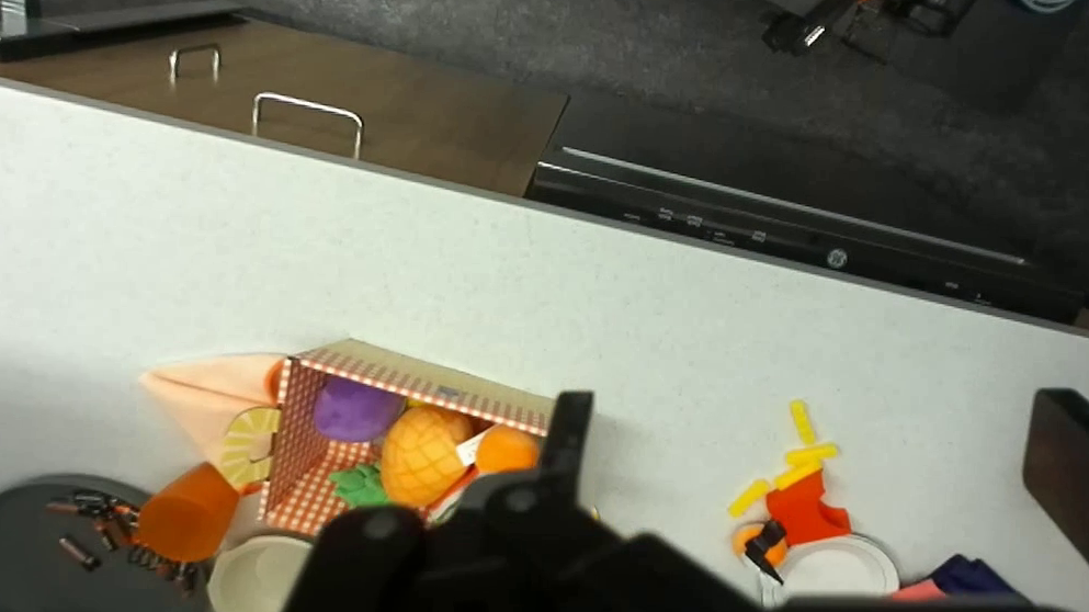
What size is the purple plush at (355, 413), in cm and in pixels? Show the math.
Actual size ≈ 7.3 cm
Edge pixels: (315, 402), (391, 424)
Apparent size = sqrt((391 - 315)^2 + (424 - 402)^2) = 79 px
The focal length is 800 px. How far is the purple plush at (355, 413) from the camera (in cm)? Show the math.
Depth = focal length * actual size / apparent size = 800 * 7.3 / 79 = 73.9 cm
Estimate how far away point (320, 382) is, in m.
0.748
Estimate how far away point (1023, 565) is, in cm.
90.8
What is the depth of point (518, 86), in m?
1.474
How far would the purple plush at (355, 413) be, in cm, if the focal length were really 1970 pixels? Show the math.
Depth = focal length * actual size / apparent size = 1970 * 7.3 / 79 = 182.0 cm
